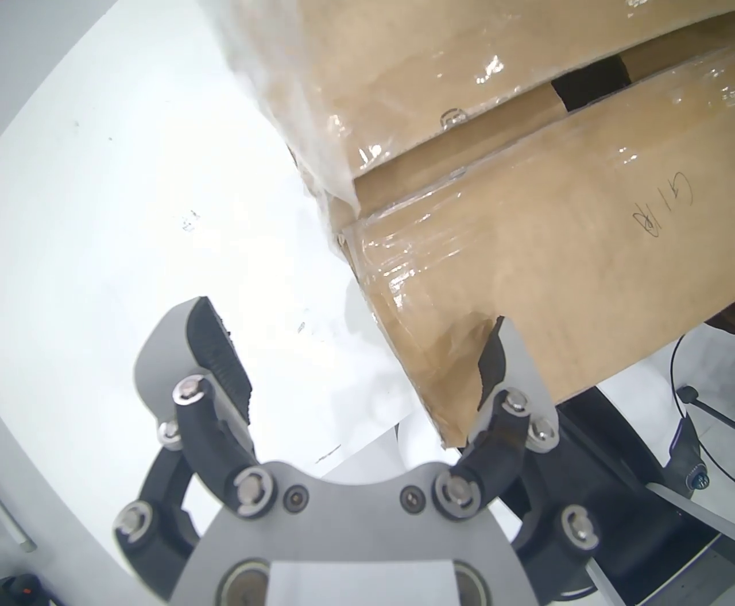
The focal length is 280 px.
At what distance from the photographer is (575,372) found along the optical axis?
134mm

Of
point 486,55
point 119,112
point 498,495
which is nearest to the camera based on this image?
point 498,495

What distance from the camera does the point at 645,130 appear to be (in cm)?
11.3

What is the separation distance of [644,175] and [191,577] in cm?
21.2

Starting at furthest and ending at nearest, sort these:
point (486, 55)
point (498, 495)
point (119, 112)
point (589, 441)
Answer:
point (589, 441) > point (119, 112) > point (486, 55) > point (498, 495)

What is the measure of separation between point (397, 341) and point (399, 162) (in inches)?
3.39

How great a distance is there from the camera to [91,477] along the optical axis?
13.04 inches

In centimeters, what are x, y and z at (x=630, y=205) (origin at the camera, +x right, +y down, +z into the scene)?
(12.9, -4.7, 12.0)

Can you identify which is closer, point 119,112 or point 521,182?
point 521,182

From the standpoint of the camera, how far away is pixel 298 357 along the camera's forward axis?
0.996ft

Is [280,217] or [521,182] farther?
[280,217]

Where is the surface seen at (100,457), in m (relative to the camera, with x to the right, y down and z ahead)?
(-0.333, 0.196, 0.328)

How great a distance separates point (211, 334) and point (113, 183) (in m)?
0.339

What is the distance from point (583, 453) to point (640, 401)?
159 millimetres

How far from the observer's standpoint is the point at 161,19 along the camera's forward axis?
0.911ft

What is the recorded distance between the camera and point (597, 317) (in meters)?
0.129

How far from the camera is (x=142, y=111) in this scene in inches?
11.38

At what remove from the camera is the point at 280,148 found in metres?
0.287

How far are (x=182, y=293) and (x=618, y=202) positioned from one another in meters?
0.371

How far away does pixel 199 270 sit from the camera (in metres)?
0.301

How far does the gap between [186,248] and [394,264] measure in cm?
27.2

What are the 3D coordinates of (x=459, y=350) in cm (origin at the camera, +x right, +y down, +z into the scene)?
(5.1, 2.2, 13.7)

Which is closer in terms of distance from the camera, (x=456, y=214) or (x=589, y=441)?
(x=456, y=214)
